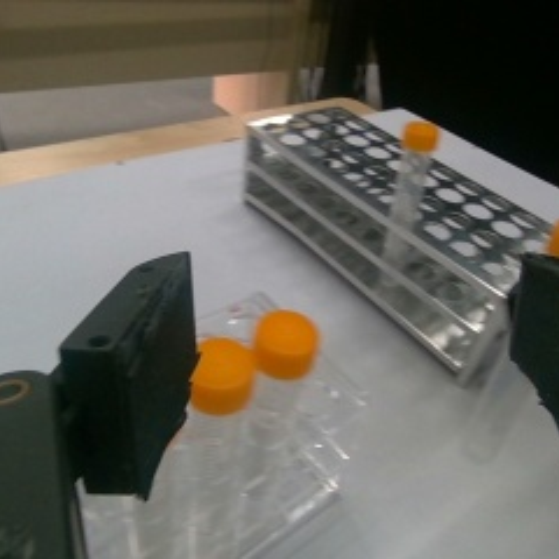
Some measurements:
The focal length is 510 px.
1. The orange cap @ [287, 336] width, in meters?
0.019
